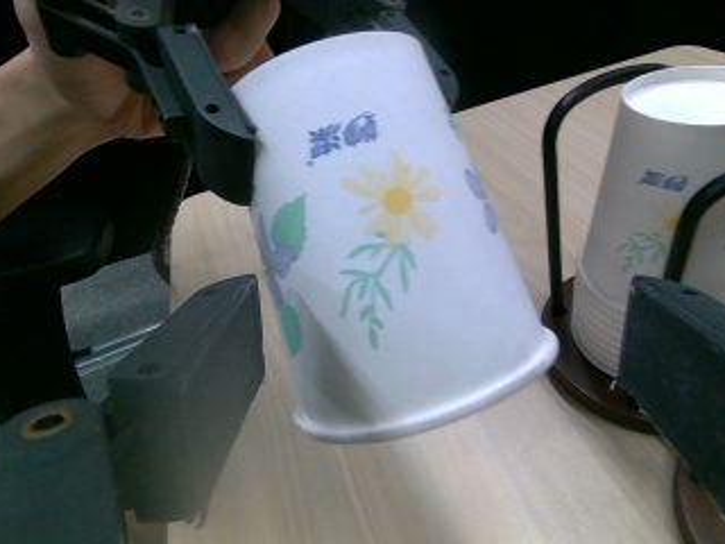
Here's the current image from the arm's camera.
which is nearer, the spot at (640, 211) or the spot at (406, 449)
The spot at (640, 211).
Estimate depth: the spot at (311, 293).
Maybe 10.8 centimeters.
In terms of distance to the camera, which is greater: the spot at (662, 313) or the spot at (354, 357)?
The more distant is the spot at (354, 357).
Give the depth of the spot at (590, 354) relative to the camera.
22.8 centimeters.
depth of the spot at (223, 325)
7.9 centimeters from the camera.
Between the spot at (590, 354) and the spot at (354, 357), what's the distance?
Around 16.8 centimeters.
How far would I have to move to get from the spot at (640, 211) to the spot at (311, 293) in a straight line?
Estimated: 13.3 centimeters.
